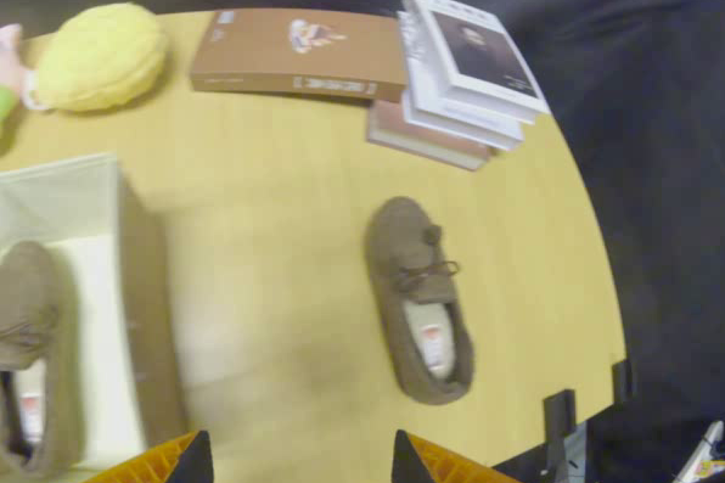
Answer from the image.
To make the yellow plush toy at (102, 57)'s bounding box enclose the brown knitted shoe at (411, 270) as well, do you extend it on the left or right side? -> Right.
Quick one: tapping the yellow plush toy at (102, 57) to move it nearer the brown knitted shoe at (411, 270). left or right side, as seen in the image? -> Left.
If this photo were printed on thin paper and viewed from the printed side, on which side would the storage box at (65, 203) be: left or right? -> Left.
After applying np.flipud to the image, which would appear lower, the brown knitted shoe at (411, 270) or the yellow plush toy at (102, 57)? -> The yellow plush toy.
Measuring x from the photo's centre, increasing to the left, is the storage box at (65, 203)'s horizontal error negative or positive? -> Positive.
